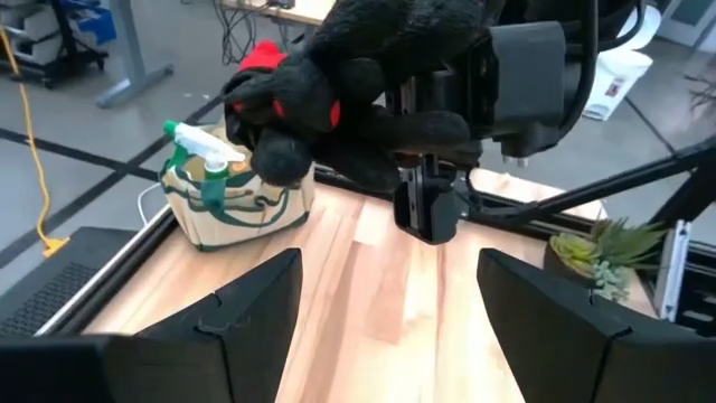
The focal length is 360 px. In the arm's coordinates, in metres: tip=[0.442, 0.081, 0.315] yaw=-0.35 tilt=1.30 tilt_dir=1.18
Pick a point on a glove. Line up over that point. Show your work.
Glove: pixel (304, 118)
Where the gripper would land: below the image
Offset right in the image ≈ -0.037 m
Offset up in the image ≈ 0.073 m
Image right, in the arm's axes = (cos(yaw), sin(yaw)) = (cos(-0.35), sin(-0.35)) = (0.939, -0.343)
Image up, in the arm's axes = (-sin(yaw), cos(yaw)) = (0.343, 0.939)
Move = offset right × image right + offset up × image up = -0.037 × (0.939, -0.343) + 0.073 × (0.343, 0.939) = (-0.010, 0.081) m
Goal = tip + move = (0.442, 0.081) + (-0.010, 0.081) = (0.432, 0.162) m
Length of the move = √((-0.010)² + 0.081²) = 0.082 m
Lined up already (within 0.02 m)? 0.082 ≥ 0.02, so no
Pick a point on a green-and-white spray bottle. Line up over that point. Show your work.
Green-and-white spray bottle: pixel (203, 144)
Where the gripper would land: below the image
Offset right in the image ≈ -0.177 m
Offset up in the image ≈ 0.305 m
Image right, in the arm's axes = (cos(yaw), sin(yaw)) = (cos(-0.35), sin(-0.35)) = (0.939, -0.343)
Image up, in the arm's axes = (-sin(yaw), cos(yaw)) = (0.343, 0.939)
Move = offset right × image right + offset up × image up = -0.177 × (0.939, -0.343) + 0.305 × (0.343, 0.939) = (-0.062, 0.347) m
Goal = tip + move = (0.442, 0.081) + (-0.062, 0.347) = (0.380, 0.428) m
Length of the move = √((-0.062)² + 0.347²) = 0.352 m
Lined up already (within 0.02 m)? 0.352 ≥ 0.02, so no
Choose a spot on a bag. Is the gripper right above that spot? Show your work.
Bag: pixel (235, 208)
Where the gripper would land: below the image
Offset right in the image ≈ -0.131 m
Offset up in the image ≈ 0.269 m
Image right, in the arm's axes = (cos(yaw), sin(yaw)) = (cos(-0.35), sin(-0.35)) = (0.939, -0.343)
Image up, in the arm's axes = (-sin(yaw), cos(yaw)) = (0.343, 0.939)
Move = offset right × image right + offset up × image up = -0.131 × (0.939, -0.343) + 0.269 × (0.343, 0.939) = (-0.031, 0.298) m
Goal = tip + move = (0.442, 0.081) + (-0.031, 0.298) = (0.411, 0.379) m
Length of the move = √((-0.031)² + 0.298²) = 0.300 m
Lined up (within 0.02 m)? 0.300 ≥ 0.02, so no
